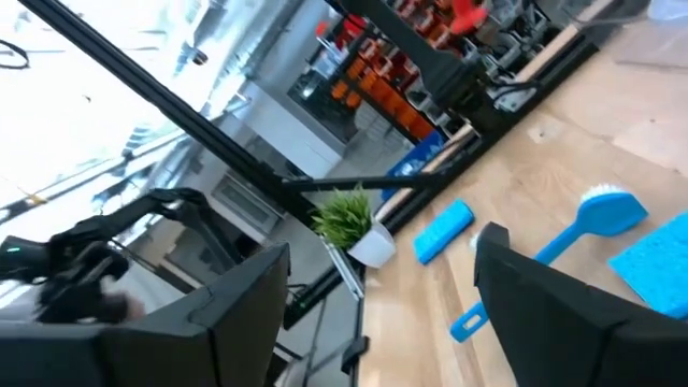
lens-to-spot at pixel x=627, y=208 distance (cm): 28.6
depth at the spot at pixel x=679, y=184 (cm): 28.5
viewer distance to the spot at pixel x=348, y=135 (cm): 541.7
